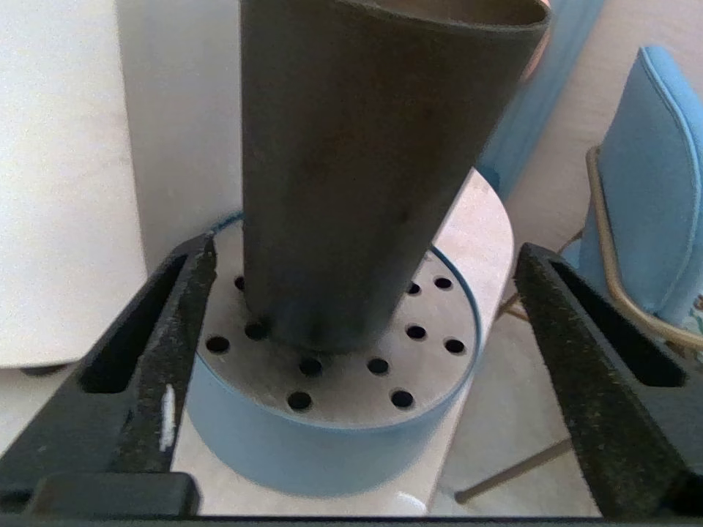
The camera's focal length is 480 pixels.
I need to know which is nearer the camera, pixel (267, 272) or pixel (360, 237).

It's pixel (360, 237).

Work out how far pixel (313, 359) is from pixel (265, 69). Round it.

Best guess: 11 cm.

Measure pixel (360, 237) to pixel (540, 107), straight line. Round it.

Approximately 109 cm.

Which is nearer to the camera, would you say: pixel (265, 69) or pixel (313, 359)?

Closer: pixel (265, 69)

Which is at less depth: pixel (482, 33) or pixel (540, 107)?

Pixel (482, 33) is closest.

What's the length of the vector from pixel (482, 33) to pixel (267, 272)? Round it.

Just about 10 cm.

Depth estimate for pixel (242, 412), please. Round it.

Pixel (242, 412) sits about 16 cm away.

